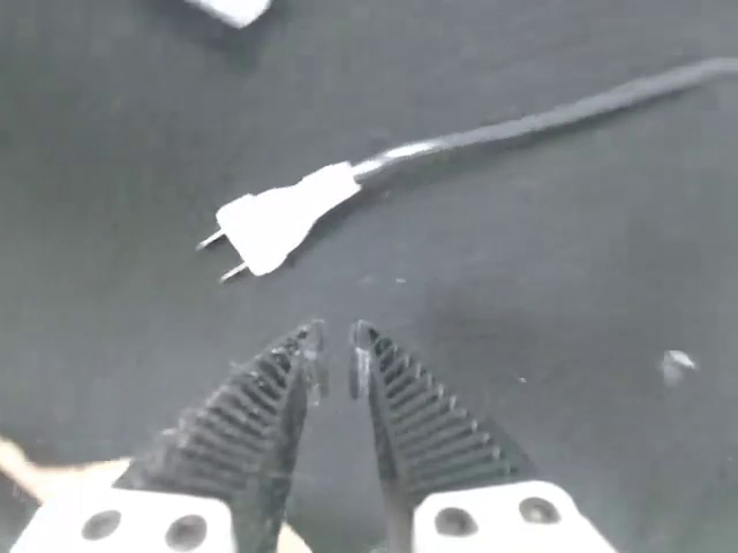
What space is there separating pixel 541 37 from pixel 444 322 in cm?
9.4

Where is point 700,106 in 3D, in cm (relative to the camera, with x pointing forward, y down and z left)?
(16.4, -5.1, -10.6)

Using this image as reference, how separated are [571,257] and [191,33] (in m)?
0.137

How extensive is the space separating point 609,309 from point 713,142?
0.062 metres

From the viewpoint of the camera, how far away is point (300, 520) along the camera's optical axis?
0.202 metres

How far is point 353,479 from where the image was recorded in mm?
198

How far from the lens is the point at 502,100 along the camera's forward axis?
0.525 feet

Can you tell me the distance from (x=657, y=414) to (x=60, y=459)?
0.219 m

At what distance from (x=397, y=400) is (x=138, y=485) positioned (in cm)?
4.6

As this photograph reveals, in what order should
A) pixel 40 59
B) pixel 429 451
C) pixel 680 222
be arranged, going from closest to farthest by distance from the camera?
pixel 429 451, pixel 40 59, pixel 680 222

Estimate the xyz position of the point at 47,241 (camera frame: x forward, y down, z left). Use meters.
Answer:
(0.165, -0.009, 0.098)

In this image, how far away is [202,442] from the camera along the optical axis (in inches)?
3.50

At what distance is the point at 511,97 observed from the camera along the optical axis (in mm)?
160

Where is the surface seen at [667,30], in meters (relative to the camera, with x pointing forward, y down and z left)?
(0.157, -0.071, -0.091)

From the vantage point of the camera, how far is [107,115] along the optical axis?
155 millimetres

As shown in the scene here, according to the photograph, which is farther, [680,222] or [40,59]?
[680,222]

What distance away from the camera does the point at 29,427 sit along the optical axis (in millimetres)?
184

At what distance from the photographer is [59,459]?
0.618 feet

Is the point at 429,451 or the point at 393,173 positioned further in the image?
the point at 393,173

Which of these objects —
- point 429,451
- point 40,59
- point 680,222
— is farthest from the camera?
point 680,222

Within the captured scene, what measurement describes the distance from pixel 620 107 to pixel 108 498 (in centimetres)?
16.7

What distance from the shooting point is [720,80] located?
0.532 ft

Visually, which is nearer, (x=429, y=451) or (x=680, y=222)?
(x=429, y=451)
